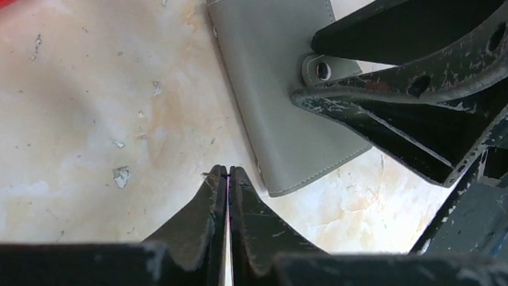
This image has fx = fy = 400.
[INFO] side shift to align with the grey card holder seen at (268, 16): right by 0.8in
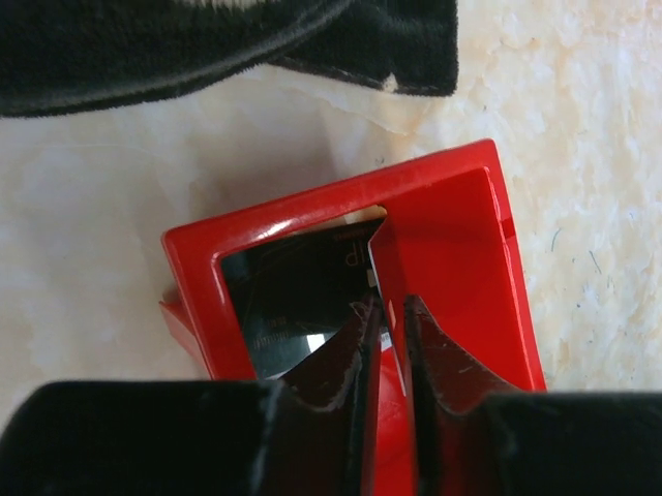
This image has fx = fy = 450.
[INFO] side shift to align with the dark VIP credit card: left by 1.5in
